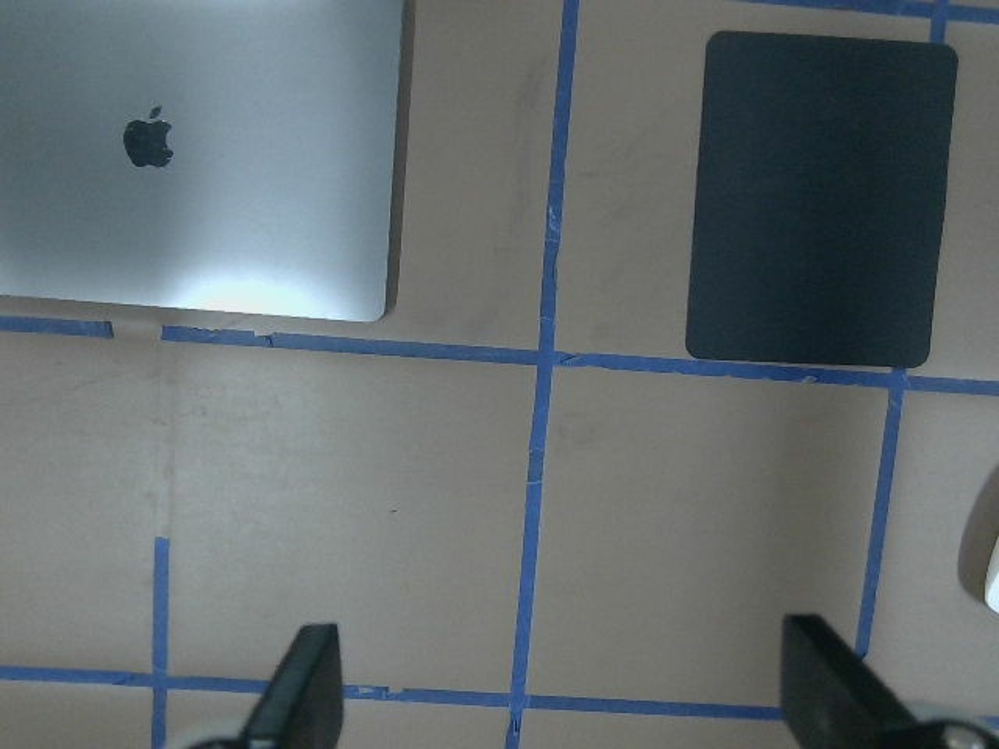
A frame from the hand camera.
The side offset from the fingertips to the notebook at (233, 156) works out to 0.181 m left.
From the viewpoint of this photo, the notebook at (233, 156) is 0.453 m away.
Measured in the wrist cam image, the notebook at (233, 156)'s vertical distance from the end effector's aim line is 0.160 m up.
